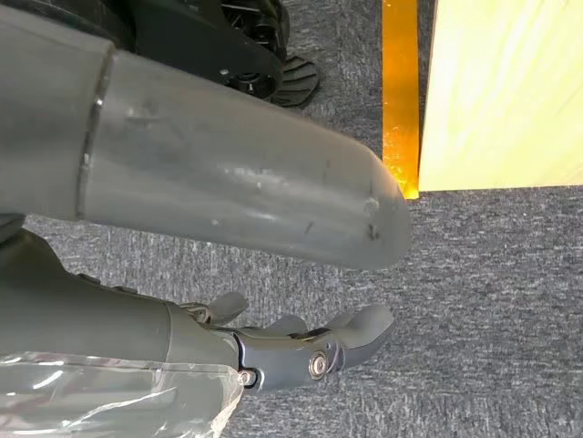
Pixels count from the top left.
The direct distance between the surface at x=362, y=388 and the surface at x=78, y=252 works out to 0.469 meters.
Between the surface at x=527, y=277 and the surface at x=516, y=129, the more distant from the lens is the surface at x=527, y=277.
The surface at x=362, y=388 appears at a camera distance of 0.523 meters.
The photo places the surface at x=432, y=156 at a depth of 0.411 meters.
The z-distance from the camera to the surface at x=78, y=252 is 0.635 meters.
